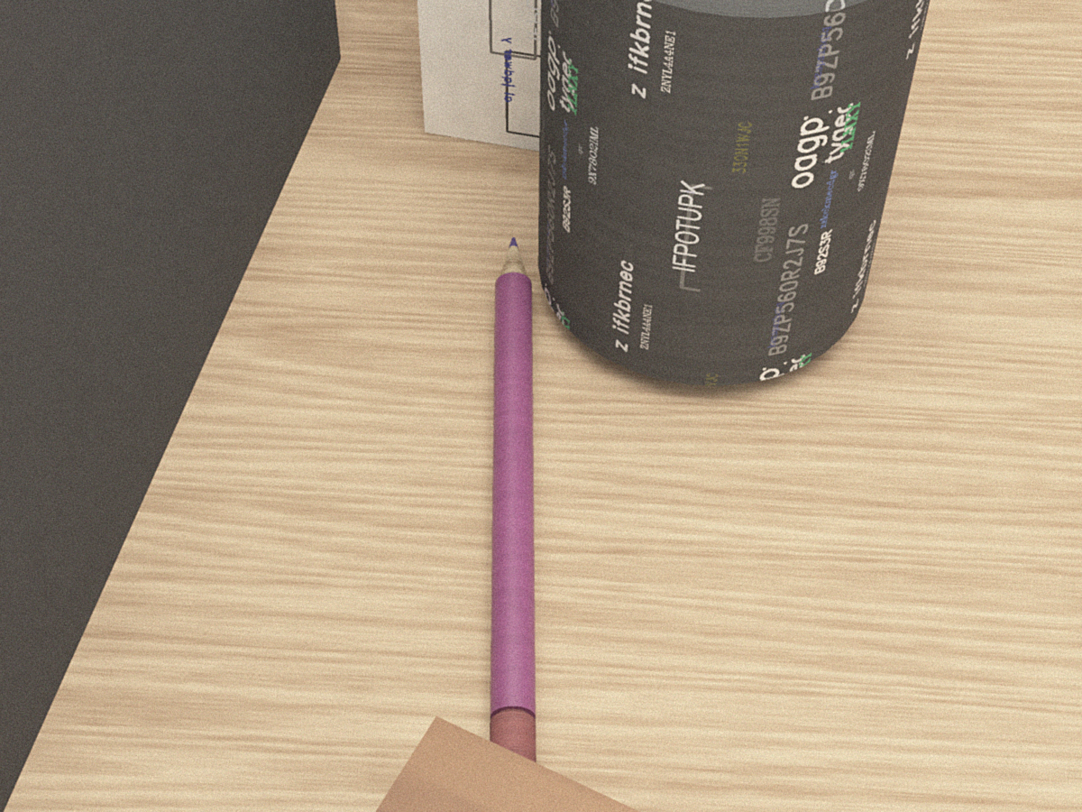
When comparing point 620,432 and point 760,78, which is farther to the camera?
point 620,432

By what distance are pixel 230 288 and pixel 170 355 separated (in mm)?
33

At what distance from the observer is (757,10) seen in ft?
0.873

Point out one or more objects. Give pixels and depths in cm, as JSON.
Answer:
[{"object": "pen", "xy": [513, 515], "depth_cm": 31.0}]

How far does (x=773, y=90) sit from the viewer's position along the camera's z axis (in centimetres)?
27.8

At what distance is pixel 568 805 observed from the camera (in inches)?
9.20

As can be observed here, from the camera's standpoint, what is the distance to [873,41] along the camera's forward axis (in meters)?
0.278

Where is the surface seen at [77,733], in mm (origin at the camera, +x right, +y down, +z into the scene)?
(-79, 56, 289)

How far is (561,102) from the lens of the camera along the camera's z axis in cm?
30.3

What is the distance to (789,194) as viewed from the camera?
29.7cm

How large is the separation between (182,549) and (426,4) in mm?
130

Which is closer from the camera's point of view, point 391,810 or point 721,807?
point 391,810

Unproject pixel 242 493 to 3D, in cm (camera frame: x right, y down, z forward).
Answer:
(-5.7, 1.7, 32.3)

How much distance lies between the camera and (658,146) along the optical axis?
0.290 m

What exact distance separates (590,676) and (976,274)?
131 millimetres

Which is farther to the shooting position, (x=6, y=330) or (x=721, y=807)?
(x=721, y=807)

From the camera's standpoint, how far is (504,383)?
0.331 metres

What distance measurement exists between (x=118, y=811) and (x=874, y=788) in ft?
0.414
